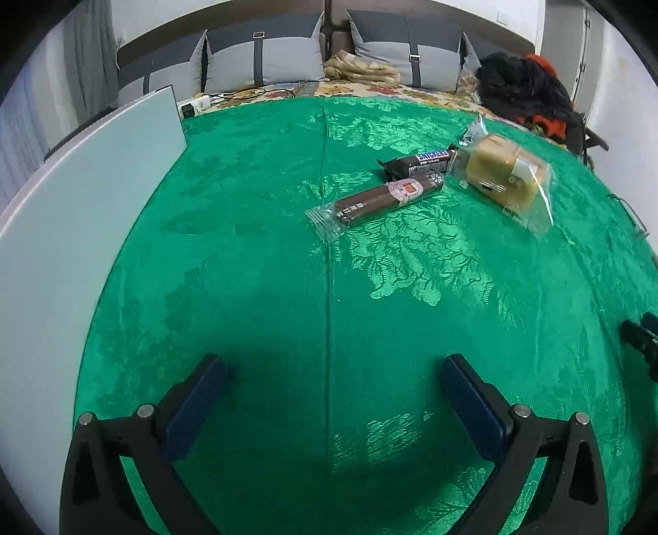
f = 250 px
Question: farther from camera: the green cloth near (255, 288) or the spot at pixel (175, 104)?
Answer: spot at pixel (175, 104)

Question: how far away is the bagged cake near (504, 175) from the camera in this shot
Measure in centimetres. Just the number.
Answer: 16.8

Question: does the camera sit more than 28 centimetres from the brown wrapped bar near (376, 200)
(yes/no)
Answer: No

